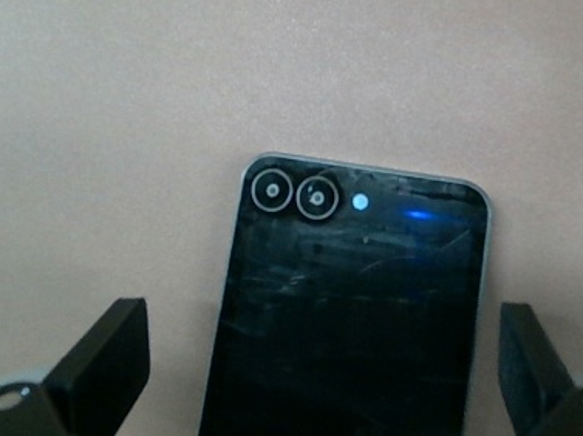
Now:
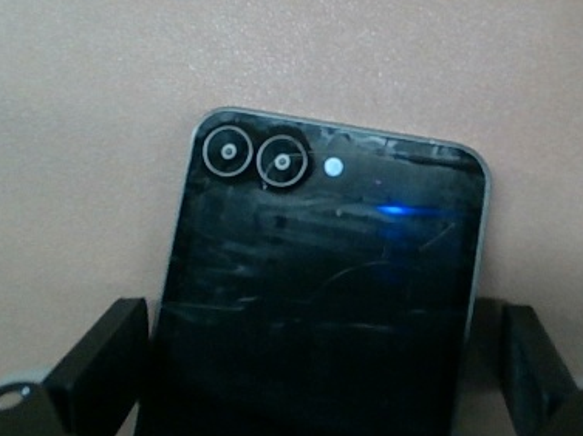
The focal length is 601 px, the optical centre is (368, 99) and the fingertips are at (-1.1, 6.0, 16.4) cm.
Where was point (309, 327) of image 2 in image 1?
[342, 337]
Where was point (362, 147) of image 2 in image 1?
[384, 185]
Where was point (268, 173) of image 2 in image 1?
[306, 208]
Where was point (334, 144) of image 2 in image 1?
[361, 183]
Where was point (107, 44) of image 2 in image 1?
[163, 97]
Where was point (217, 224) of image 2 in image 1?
[264, 251]
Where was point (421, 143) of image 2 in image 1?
[433, 180]
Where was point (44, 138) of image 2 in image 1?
[109, 177]
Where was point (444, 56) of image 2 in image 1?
[451, 103]
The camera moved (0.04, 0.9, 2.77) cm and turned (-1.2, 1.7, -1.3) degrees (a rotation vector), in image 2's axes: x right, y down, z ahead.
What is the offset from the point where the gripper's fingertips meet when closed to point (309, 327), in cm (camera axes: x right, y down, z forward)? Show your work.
Same point in image 1: (342, 337)
Lens distortion: small, but the parallax is too slight for a reliable depth
Depth ≈ 13.9 cm
Right of the camera = (x - centre x) * depth / focal length = (309 - 368) * 13.9 / 601 = -1.4 cm
Down from the camera = (y - centre y) * depth / focal length = (327 - 99) * 13.9 / 601 = 5.3 cm
From the fingertips = (right, down, depth) - fingertips = (-1.4, 5.3, 13.9) - (-1.1, 6.0, 16.4) = (-0.3, -0.7, -2.5) cm
Is that point where the fingertips would close? yes
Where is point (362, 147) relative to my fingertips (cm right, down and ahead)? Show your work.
Same point in image 1: (384, 185)
Lens distortion: small
With the camera's turn undone = (384, 185) rotated by (1.2, -1.7, 1.3) degrees = (364, 172)
Parallax in y = 172 - 147 = 25 px
Pixels from centre = 172 - 99 = 73 px
Depth = (focal length * move down - pixels from centre * move ahead) / parallax = (601 * 0.9 - 73 * 2.77) / 25 = (540.9 - 202.21) / 25 = 338.69 / 25 = 13.5 cm
Right of the camera = (x - centre x) * depth / focal length = (362 - 368) * 13.5 / 601 = -0.1 cm
Down from the camera = (y - centre y) * depth / focal length = (147 - 99) * 13.5 / 601 = 1.1 cm
From the fingertips = (right, down, depth) - fingertips = (-0.1, 1.1, 13.5) - (-1.1, 6.0, 16.4) = (1.0, -4.9, -2.9) cm
Is that point where the fingertips would close? no
